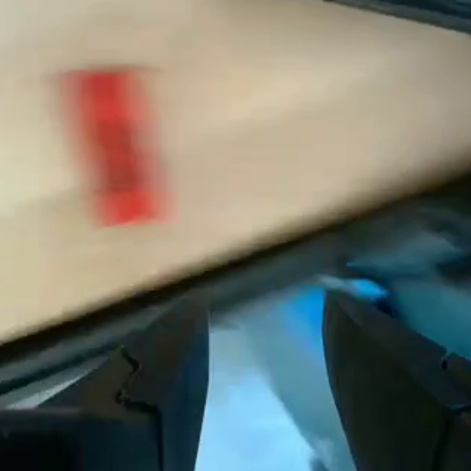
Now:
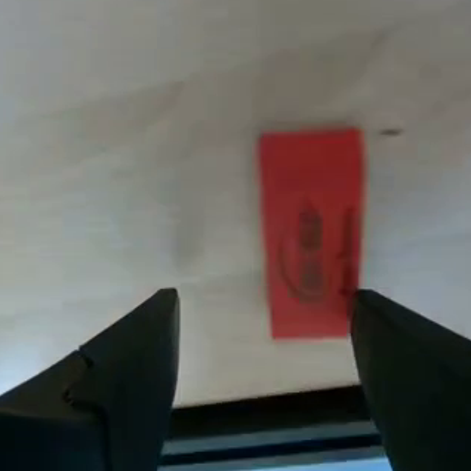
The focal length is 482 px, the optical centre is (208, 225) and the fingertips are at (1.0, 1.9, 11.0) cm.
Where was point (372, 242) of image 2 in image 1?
[167, 143]
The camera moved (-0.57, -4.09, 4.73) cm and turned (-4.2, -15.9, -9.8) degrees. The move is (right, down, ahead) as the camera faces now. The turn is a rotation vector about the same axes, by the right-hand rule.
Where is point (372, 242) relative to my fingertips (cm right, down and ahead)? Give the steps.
Same point in image 1: (167, 143)
Lens distortion: small
Without the rotation = (167, 143) rotated by (4.2, 15.9, 9.8) degrees = (320, 110)
Disparity in y = 110 − 242 = -132 px
Pixels from centre = 110 − 225 = -115 px
Depth = (focal length × move down − pixels from centre × move ahead) ÷ disparity = (482 × (-4.09) − (-115) × 4.73) ÷ (-132) = (-1971.38 − (-543.95)) ÷ (-132) = -1427.43 ÷ (-132) = 10.8 cm
Right of the camera = (x − centre x) × depth ÷ focal length = (372 − 208) × 10.8 ÷ 482 = 3.7 cm
Down from the camera = (y − centre y) × depth ÷ focal length = (242 − 225) × 10.8 ÷ 482 = 0.4 cm
Offset = (right, down, depth) − fingertips = (3.7, 0.4, 10.8) − (1.0, 1.9, 11.0) = (2.7, -1.5, -0.2) cm
Between the fingers? maybe
